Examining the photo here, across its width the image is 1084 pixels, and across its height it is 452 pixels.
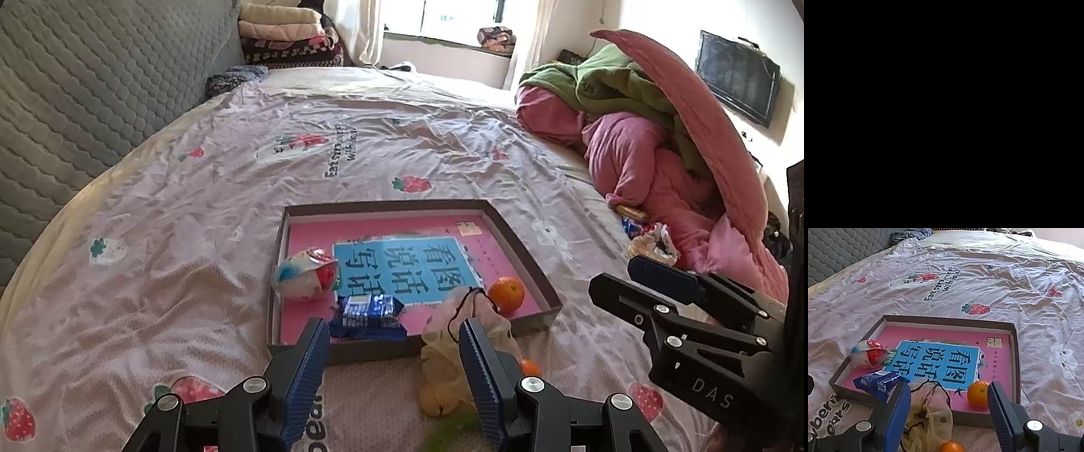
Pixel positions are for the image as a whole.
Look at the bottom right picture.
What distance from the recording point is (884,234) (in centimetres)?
123.9

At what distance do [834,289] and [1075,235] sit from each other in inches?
116.87

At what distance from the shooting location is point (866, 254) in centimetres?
110.6

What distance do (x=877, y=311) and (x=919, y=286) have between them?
17.1 cm

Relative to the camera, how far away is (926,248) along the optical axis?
3.394 ft

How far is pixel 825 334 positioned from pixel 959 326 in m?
0.34

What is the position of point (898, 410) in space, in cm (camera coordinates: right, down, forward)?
(-2.3, 3.4, 9.3)

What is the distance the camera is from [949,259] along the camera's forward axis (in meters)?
0.85

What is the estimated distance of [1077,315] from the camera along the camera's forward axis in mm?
474

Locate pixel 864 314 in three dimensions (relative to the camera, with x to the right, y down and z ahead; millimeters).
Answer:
(-224, -69, 521)

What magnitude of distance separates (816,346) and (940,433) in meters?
0.38

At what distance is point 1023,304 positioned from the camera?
1.762 feet

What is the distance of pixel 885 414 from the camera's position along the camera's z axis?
8.6 centimetres

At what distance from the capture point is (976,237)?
1.33 meters

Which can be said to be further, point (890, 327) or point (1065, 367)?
point (890, 327)

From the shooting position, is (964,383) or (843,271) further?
(843,271)

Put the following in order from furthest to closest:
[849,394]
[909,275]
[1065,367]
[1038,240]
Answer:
[1038,240]
[909,275]
[1065,367]
[849,394]
